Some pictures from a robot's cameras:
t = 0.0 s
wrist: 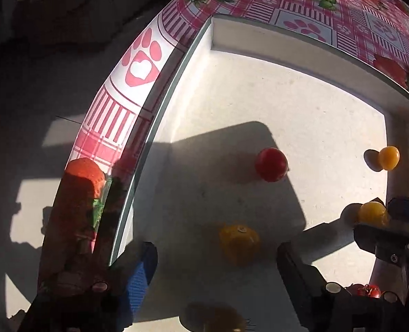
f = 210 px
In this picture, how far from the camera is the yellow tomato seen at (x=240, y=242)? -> 106mm
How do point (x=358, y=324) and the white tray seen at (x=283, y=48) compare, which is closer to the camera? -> Point (x=358, y=324)
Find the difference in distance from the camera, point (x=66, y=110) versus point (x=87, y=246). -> 726mm
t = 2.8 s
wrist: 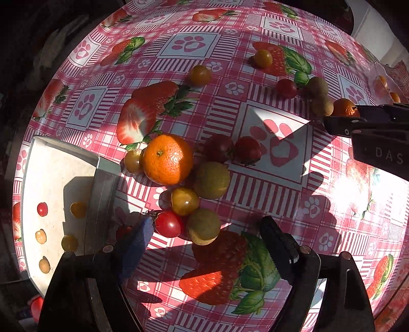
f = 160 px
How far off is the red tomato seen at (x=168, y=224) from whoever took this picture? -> 111mm
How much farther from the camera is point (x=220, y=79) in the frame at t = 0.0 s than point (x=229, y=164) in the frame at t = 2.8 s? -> 26mm
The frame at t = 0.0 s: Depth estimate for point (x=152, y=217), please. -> 133mm
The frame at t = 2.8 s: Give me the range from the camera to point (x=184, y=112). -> 145mm
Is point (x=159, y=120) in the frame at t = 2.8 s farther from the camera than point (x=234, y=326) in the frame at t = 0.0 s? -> Yes
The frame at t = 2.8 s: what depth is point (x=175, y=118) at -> 145mm
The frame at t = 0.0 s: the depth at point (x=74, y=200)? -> 114mm
